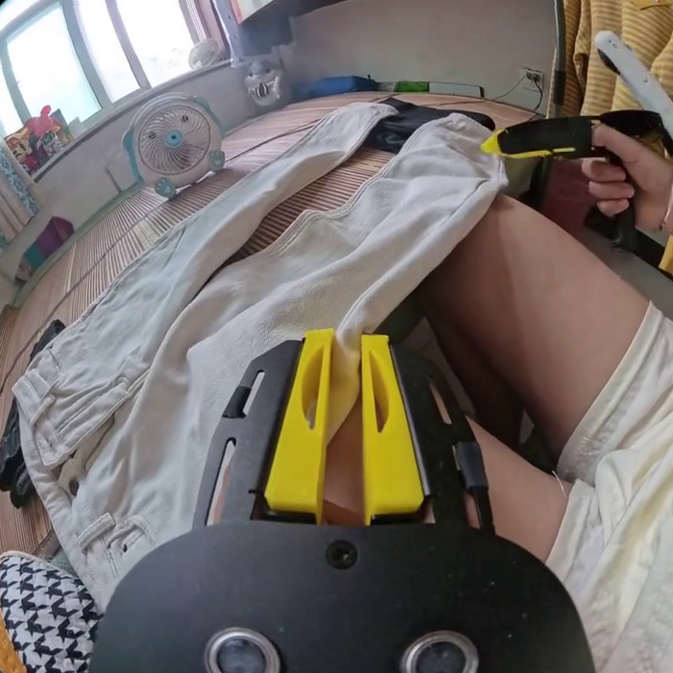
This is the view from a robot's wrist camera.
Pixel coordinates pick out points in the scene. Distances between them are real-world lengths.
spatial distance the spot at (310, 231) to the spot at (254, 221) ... 5.0 in
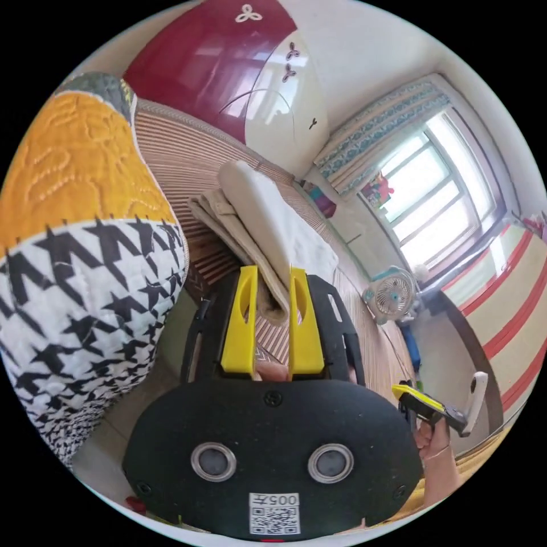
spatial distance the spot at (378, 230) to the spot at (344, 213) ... 19.1 in
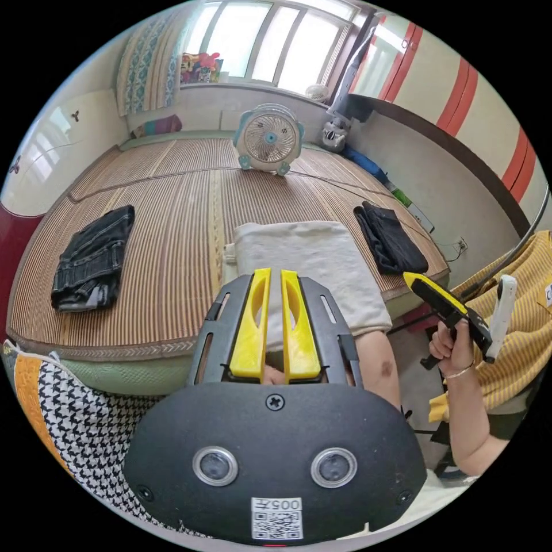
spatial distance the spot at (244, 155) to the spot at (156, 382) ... 35.2 in
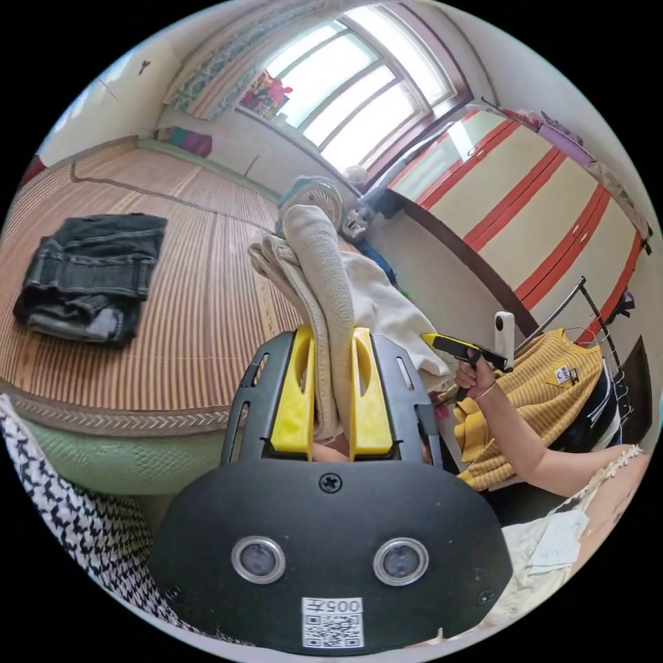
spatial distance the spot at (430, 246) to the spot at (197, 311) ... 84.3 in
